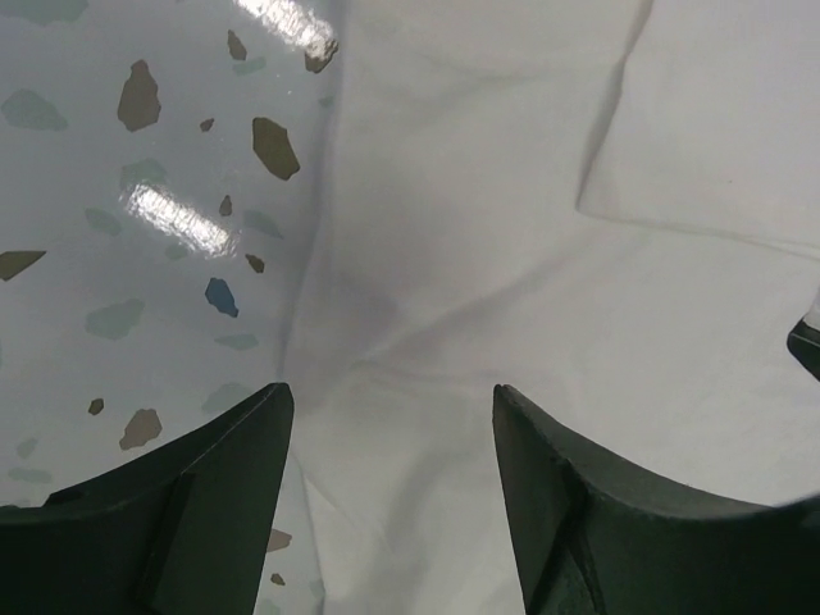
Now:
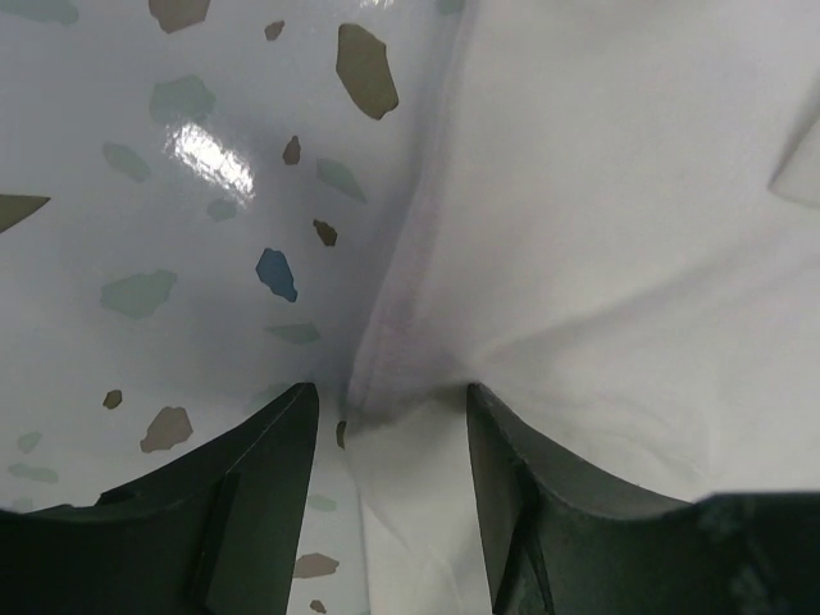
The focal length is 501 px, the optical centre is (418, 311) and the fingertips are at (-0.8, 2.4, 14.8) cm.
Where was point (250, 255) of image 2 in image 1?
[200, 284]
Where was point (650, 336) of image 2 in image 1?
[512, 322]
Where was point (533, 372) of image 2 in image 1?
[428, 358]
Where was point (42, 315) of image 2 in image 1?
[39, 342]
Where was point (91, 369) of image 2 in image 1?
[79, 383]
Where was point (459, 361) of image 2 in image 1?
[367, 354]
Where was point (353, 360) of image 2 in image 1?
[283, 359]
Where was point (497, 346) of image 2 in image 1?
[396, 340]
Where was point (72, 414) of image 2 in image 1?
[63, 421]
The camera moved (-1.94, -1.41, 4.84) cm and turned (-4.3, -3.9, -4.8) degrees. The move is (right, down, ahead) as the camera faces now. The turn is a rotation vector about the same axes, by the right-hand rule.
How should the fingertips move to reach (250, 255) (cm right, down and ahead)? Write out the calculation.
In image 1: (200, 284)
Lens distortion: small
Without the rotation = (200, 284) rotated by (4.3, 3.9, 4.8) degrees = (242, 231)
Parallax in y = 231 - 255 = -24 px
Pixels from centre = 231 - 311 = -80 px
Depth = (focal length * move down - pixels from centre * move ahead) / parallax = (501 * (-1.41) - (-80) * 4.84) / (-24) = (-706.41 - (-387.2)) / (-24) = -319.21 / (-24) = 13.3 cm
Right of the camera = (x - centre x) * depth / focal length = (250 - 418) * 13.3 / 501 = -4.5 cm
Down from the camera = (y - centre y) * depth / focal length = (255 - 311) * 13.3 / 501 = -1.5 cm
From the fingertips = (right, down, depth) - fingertips = (-4.5, -1.5, 13.3) - (-0.8, 2.4, 14.8) = (-3.7, -3.9, -1.5) cm
Would closing now pinch that exact spot? no
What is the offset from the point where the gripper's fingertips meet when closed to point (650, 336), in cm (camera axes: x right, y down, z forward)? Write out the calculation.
In image 1: (512, 322)
Lens distortion: small
Without the rotation = (512, 322) rotated by (4.3, 3.9, 4.8) degrees = (548, 294)
Parallax in x = 548 - 650 = -102 px
Pixels from centre = 548 - 418 = 130 px
Depth = (focal length * move right - pixels from centre * move ahead) / parallax = (501 * (-1.94) - 130 * 4.84) / (-102) = (-971.94 - 629.2) / (-102) = -1601.14 / (-102) = 15.7 cm
Right of the camera = (x - centre x) * depth / focal length = (650 - 418) * 15.7 / 501 = 7.3 cm
Down from the camera = (y - centre y) * depth / focal length = (336 - 311) * 15.7 / 501 = 0.8 cm
From the fingertips = (right, down, depth) - fingertips = (7.3, 0.8, 15.7) - (-0.8, 2.4, 14.8) = (8.1, -1.6, 0.9) cm
Would closing now pinch that exact spot? no
